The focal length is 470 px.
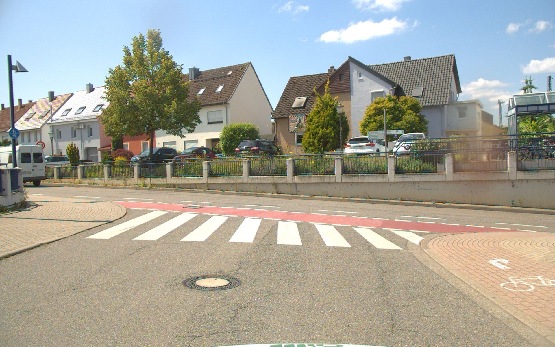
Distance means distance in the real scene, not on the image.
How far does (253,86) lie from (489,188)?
38.9 metres

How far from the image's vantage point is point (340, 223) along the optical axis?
43.6 ft

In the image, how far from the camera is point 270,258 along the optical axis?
309 inches

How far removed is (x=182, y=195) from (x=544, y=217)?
15836 mm

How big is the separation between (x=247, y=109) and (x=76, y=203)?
37.3 m

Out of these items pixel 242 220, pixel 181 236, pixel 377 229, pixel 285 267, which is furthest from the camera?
pixel 242 220

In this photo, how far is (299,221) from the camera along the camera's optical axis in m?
13.4

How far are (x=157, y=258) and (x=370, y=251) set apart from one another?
388 centimetres

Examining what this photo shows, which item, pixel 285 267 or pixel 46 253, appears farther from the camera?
pixel 46 253

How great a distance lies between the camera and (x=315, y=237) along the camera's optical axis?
34.1 feet

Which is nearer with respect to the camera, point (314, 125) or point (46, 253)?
point (46, 253)

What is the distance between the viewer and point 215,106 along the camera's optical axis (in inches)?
2059

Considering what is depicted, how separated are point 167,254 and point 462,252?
211 inches

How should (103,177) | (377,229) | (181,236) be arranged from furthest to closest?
(103,177), (377,229), (181,236)

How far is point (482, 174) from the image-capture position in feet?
67.3

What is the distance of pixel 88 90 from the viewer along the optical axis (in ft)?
235

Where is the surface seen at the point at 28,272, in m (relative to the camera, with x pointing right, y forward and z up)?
(-3.68, 6.78, -1.41)

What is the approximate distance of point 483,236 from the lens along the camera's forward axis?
35.9ft

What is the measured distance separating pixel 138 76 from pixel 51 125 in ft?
154

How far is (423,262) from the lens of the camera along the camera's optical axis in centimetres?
775

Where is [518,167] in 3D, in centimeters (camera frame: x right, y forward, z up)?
(1024, 2024, 11)

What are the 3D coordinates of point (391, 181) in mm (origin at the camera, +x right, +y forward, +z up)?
(5144, 21900, -463)

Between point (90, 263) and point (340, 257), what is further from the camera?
point (340, 257)
